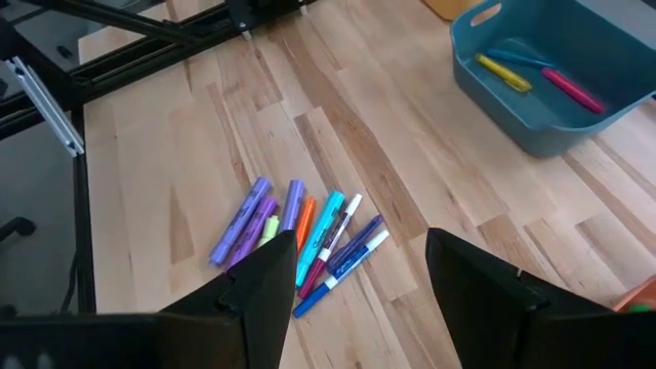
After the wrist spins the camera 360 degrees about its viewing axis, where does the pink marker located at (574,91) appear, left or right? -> right
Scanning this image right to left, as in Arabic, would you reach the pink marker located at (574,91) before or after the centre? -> before
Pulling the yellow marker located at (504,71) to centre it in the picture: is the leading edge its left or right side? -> left
